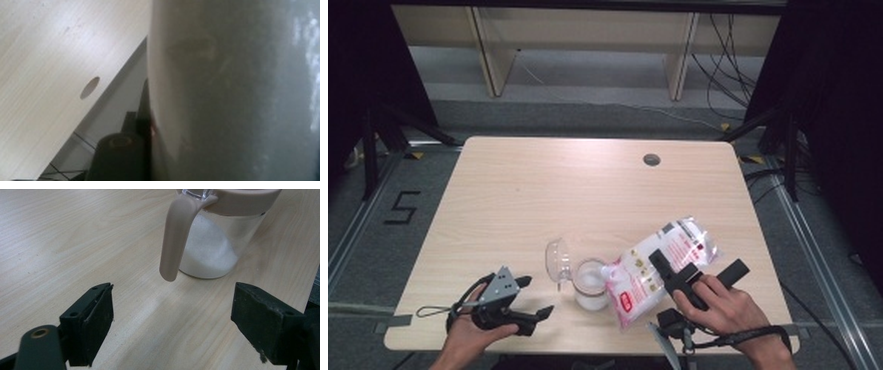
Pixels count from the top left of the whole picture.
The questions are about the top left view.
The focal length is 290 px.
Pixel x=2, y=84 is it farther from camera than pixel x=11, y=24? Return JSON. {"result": true}
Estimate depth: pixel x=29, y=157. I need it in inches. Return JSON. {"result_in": 18.9}
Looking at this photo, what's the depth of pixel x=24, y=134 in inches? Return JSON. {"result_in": 16.1}
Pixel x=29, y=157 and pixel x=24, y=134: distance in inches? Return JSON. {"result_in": 3.5}
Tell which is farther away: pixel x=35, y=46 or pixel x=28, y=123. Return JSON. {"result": "pixel x=28, y=123"}
